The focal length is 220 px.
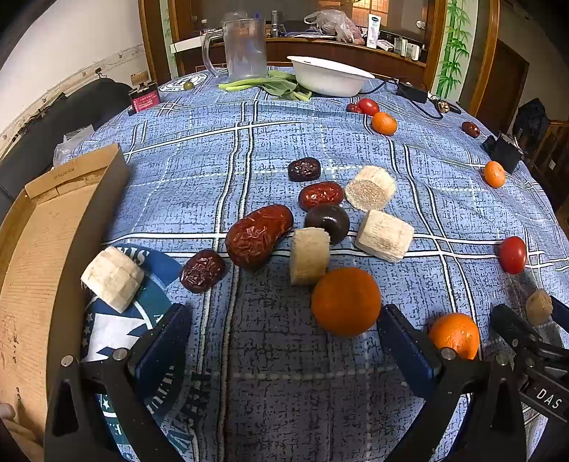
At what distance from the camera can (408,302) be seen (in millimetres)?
111

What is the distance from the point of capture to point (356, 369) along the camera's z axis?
3.51 inches

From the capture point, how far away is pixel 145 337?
0.226 feet

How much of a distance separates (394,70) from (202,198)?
0.926 metres

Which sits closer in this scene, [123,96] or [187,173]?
[187,173]

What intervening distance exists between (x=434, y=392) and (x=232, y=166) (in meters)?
0.200

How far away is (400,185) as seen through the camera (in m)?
0.169

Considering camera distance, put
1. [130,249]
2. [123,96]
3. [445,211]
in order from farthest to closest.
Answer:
[123,96] → [445,211] → [130,249]

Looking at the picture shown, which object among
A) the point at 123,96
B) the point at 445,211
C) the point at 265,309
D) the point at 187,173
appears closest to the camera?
the point at 265,309

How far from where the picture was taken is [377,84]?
15.97 inches

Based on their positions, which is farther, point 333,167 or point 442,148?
point 442,148

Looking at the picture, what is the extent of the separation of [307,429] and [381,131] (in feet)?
0.957

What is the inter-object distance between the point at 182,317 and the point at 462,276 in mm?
180

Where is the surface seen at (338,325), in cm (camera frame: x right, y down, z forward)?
(2.4, 4.1, 8.9)

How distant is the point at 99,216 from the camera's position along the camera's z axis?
0.132 metres

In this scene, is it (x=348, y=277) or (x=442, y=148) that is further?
(x=442, y=148)

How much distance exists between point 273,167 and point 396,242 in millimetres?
118

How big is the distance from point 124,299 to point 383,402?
14.9 centimetres

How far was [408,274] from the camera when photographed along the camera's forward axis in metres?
0.122

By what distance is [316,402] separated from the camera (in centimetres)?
7.9

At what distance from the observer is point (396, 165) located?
19.3 cm

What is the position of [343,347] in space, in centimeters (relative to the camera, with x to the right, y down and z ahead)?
(3.0, 5.8, 9.7)

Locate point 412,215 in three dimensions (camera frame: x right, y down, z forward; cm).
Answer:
(10.2, -1.3, 15.5)
